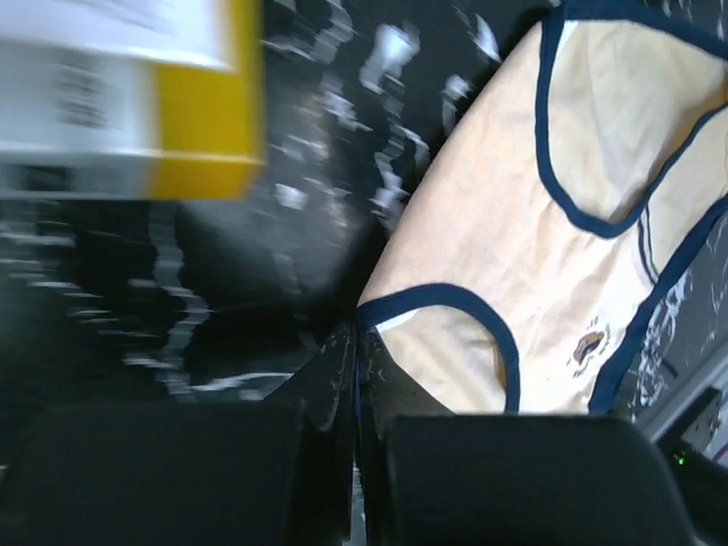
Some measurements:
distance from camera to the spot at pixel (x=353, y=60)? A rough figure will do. 0.13 metres
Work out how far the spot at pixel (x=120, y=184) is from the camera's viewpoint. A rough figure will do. 0.10 metres
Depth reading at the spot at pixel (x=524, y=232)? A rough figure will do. 0.19 metres
